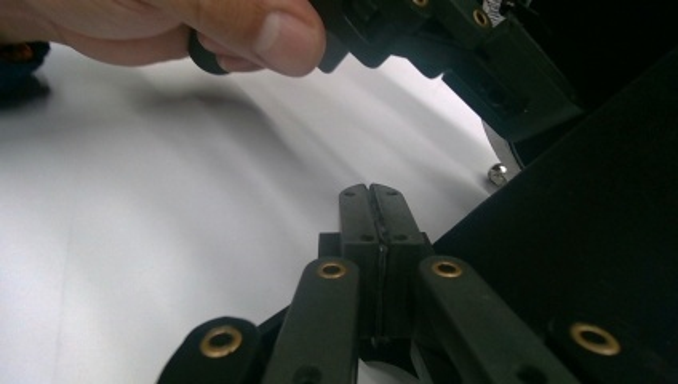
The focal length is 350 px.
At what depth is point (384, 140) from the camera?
18.4 centimetres

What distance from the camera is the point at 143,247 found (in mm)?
127

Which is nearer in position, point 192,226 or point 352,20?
point 352,20

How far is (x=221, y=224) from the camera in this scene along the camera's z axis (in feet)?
0.453

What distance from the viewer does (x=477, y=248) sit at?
91 mm

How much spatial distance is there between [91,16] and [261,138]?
0.079 metres

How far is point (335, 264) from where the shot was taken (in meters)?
0.071

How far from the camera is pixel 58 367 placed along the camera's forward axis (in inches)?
3.98

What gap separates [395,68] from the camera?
230 mm

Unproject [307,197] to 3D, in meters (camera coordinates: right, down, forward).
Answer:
(-0.013, 0.002, 0.153)

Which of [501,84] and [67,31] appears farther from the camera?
[67,31]

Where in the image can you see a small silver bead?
[498,173]

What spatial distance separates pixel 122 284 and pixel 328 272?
0.287 feet

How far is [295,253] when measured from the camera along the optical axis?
135mm

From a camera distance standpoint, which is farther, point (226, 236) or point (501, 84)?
point (226, 236)

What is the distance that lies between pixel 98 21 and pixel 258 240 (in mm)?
91

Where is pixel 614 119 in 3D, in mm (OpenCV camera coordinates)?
(76, -20, 94)

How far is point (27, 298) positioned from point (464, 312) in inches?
5.23
